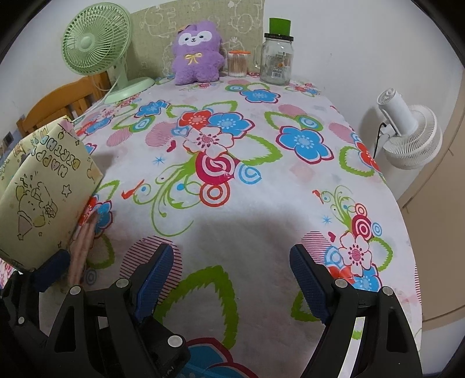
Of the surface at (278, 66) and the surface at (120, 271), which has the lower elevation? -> The surface at (120, 271) is lower.
